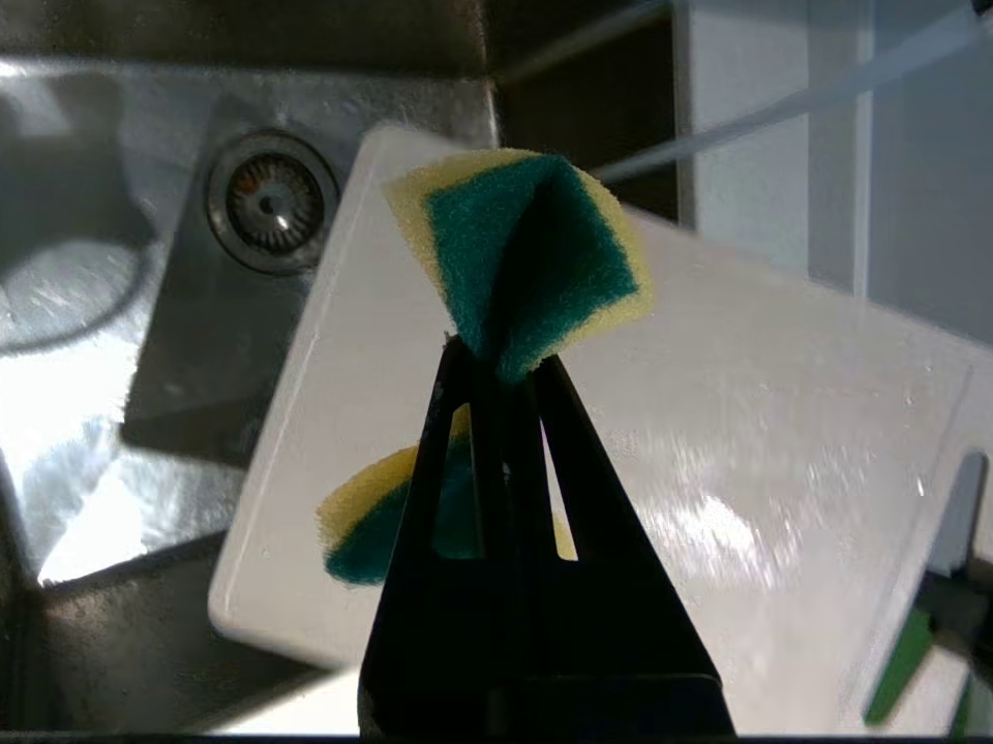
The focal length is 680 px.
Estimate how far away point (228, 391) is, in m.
0.55
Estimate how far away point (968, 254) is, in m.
0.54
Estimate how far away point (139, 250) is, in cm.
50.4
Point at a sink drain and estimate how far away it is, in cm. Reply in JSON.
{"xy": [270, 182], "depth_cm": 55.4}
